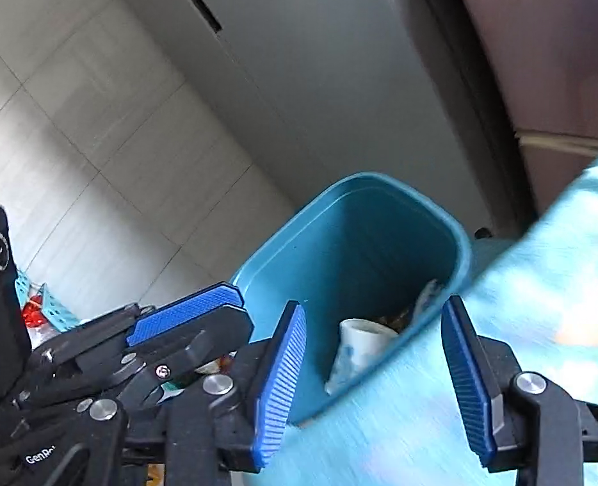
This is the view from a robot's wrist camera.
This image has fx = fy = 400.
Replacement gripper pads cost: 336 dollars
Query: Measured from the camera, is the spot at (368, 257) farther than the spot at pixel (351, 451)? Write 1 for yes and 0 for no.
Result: 1
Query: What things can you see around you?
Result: A teal bin, a white cup-like item, a tiled floor, a blue patterned cloth, a small light blue basket
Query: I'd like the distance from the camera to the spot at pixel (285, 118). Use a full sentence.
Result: The distance from the camera to the spot at pixel (285, 118) is 93.5 cm.
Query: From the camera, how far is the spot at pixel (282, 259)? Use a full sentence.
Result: The estimated depth of the spot at pixel (282, 259) from the camera is 38.8 cm.
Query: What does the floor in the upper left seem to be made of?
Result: Grey tiles
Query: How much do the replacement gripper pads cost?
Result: 336 dollars
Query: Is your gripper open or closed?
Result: It is open, with a wide gap between the jaws.
